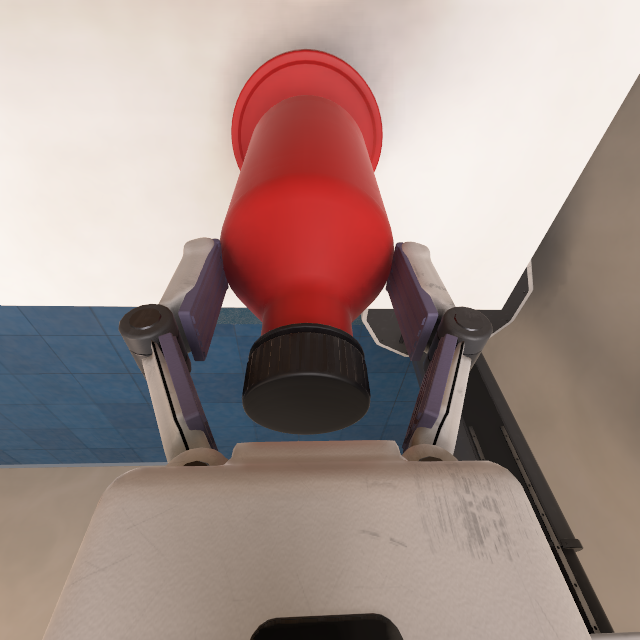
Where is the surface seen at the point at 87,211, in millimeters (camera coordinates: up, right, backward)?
(118, -253, -357)

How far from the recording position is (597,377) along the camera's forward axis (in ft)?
3.30

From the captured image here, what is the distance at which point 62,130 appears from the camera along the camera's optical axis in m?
0.30

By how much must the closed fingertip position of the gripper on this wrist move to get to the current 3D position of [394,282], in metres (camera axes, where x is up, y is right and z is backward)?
(-0.002, 0.036, -0.002)

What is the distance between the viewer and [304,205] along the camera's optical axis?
0.372 feet

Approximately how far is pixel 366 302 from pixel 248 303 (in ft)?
0.15

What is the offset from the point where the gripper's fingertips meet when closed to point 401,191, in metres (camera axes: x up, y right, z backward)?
(0.121, 0.092, -0.219)

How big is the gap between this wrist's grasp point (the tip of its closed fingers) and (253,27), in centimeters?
24.9

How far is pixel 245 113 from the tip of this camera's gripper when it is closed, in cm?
17.1

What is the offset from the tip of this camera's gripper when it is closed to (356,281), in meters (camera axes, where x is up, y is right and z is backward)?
(-0.004, 0.018, 0.016)

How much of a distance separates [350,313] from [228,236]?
55mm

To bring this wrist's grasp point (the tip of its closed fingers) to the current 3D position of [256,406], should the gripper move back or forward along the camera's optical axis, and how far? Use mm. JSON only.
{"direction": "back", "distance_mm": 40}

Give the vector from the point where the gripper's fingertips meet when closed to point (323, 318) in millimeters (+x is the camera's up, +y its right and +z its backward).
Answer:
(-17, 6, 34)

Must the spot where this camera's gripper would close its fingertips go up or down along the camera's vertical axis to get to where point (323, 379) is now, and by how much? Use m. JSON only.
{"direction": "down", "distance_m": 0.033}

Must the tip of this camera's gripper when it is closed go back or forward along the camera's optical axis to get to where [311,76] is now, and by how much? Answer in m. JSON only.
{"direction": "forward", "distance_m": 0.086}

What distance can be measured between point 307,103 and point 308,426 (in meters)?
0.17

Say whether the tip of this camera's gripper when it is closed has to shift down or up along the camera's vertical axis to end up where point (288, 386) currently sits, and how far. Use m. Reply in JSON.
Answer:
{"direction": "down", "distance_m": 0.035}

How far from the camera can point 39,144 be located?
31.0 centimetres

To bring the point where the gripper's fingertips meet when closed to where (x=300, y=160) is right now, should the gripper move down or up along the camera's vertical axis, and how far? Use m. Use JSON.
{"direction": "up", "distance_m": 0.043}

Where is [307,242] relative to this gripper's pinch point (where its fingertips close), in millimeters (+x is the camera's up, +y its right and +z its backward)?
(9, 0, 23)
